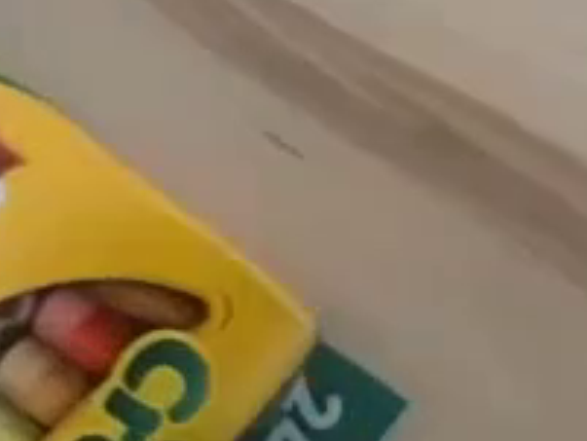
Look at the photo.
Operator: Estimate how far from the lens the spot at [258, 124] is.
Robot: Estimated at 13 cm.
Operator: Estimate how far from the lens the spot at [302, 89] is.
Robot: Estimated at 13 cm.
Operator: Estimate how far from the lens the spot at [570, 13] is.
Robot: Estimated at 14 cm.
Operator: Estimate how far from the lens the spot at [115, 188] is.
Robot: Estimated at 13 cm.
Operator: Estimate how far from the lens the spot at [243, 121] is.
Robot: Estimated at 13 cm.
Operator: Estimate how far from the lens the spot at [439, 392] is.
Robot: Estimated at 13 cm.
